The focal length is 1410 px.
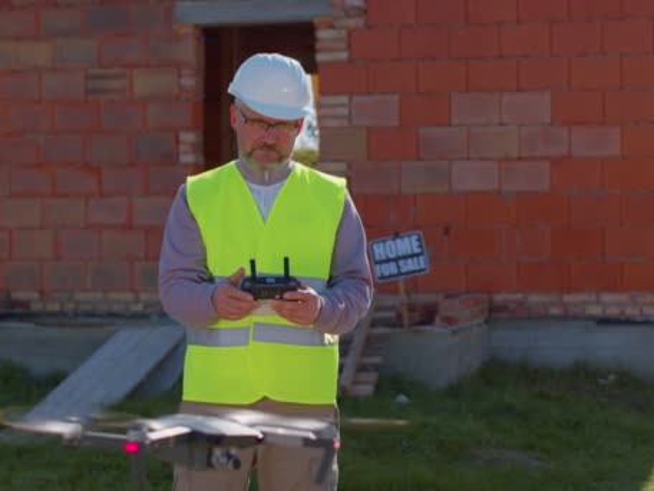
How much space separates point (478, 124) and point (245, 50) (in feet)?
15.7

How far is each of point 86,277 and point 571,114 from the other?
13.4ft

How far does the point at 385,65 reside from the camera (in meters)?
11.0

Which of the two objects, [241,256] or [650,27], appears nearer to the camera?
[241,256]

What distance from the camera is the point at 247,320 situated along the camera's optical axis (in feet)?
13.4

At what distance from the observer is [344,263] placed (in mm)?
4183

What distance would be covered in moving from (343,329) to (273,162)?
0.53 meters

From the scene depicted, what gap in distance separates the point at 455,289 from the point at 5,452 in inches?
169

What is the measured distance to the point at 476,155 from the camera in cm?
1099

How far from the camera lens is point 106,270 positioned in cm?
1140

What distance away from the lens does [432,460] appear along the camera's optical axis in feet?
26.0

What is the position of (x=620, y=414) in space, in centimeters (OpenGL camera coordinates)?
(196, -113, -947)

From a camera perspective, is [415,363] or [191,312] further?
[415,363]

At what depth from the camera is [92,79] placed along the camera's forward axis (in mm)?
11403

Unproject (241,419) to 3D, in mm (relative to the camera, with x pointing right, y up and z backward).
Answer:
(-220, -450, -3628)

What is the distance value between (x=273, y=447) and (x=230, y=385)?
0.72 ft

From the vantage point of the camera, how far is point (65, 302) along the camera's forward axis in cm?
1147

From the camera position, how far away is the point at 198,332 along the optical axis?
410 centimetres

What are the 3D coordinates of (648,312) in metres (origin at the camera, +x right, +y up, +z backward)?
(2.48, -0.51, -10.93)

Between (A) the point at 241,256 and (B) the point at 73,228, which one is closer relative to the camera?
(A) the point at 241,256

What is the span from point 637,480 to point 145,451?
4907 mm
